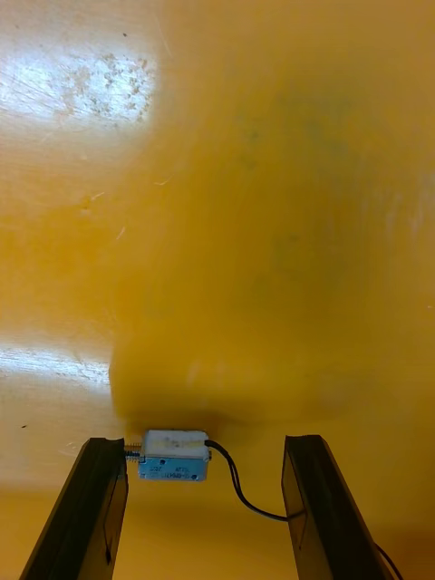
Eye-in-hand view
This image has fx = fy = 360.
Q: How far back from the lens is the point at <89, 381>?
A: ~108mm
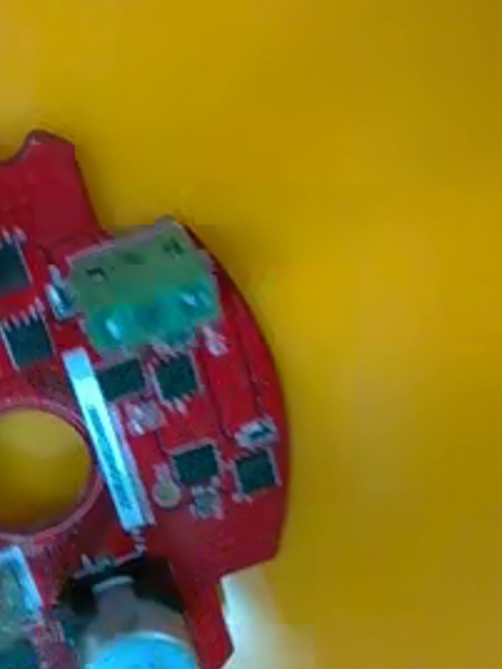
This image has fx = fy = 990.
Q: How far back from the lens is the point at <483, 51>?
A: ~125mm
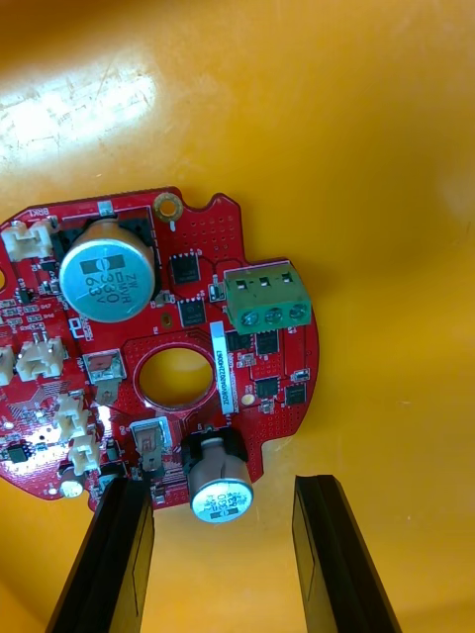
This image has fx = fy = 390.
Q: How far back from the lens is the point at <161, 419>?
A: ~100mm
